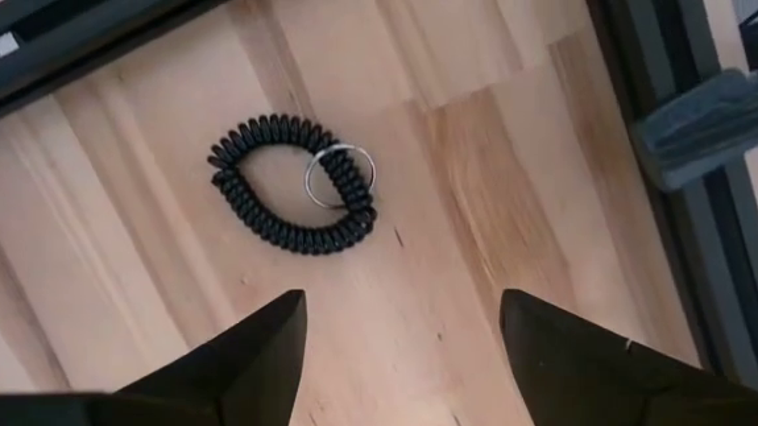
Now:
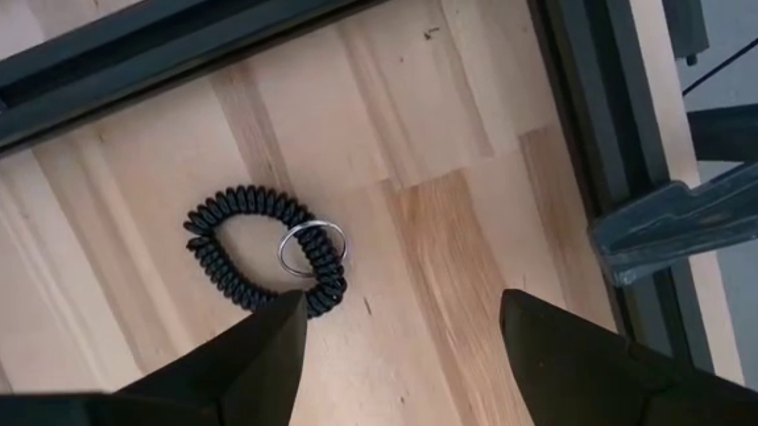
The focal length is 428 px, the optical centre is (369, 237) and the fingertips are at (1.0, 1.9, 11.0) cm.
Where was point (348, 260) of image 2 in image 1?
[376, 187]
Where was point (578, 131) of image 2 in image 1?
[613, 26]
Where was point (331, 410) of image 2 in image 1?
[365, 349]
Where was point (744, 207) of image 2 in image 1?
out of view
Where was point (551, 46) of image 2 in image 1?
out of view
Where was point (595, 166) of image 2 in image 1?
[635, 67]
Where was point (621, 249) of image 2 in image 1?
[669, 145]
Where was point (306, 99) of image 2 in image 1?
[325, 21]
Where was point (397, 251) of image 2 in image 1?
[427, 176]
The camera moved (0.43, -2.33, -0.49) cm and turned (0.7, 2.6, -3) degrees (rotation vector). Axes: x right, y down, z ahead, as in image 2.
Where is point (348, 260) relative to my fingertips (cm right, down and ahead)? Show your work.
Match in image 1: (376, 187)
Lens distortion: small
Without the rotation = (376, 187) rotated by (-0.7, -2.6, 3) degrees = (359, 192)
Shift in y = 192 - 260 = -68 px
Pixels from centre = 192 - 237 = -45 px
Depth = (focal length * move down - pixels from centre * move ahead) / shift = (428 * (-2.33) - (-45) * (-0.49)) / (-68) = (-997.24 - 22.05) / (-68) = -1019.29 / (-68) = 15.0 cm
Right of the camera = (x - centre x) * depth / focal length = (348 - 369) * 15.0 / 428 = -0.7 cm
Down from the camera = (y - centre y) * depth / focal length = (260 - 237) * 15.0 / 428 = 0.8 cm
From the fingertips = (right, down, depth) - fingertips = (-0.7, 0.8, 15.0) - (1.0, 1.9, 11.0) = (-1.7, -1.1, 4.0) cm
Between the fingers? no
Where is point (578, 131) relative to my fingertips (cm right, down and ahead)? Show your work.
Match in image 1: (613, 26)
Lens distortion: small
Without the rotation = (613, 26) rotated by (-0.7, -2.6, 3) degrees = (597, 50)
Shift in y = 50 - 131 = -81 px
Pixels from centre = 50 - 237 = -187 px
Depth = (focal length * move down - pixels from centre * move ahead) / shift = (428 * (-2.33) - (-187) * (-0.49)) / (-81) = (-997.24 - 91.63) / (-81) = -1088.87 / (-81) = 13.4 cm
Right of the camera = (x - centre x) * depth / focal length = (578 - 369) * 13.4 / 428 = 6.5 cm
Down from the camera = (y - centre y) * depth / focal length = (131 - 237) * 13.4 / 428 = -3.3 cm
From the fingertips = (right, down, depth) - fingertips = (6.5, -3.3, 13.4) - (1.0, 1.9, 11.0) = (5.5, -5.2, 2.4) cm
Between the fingers? no
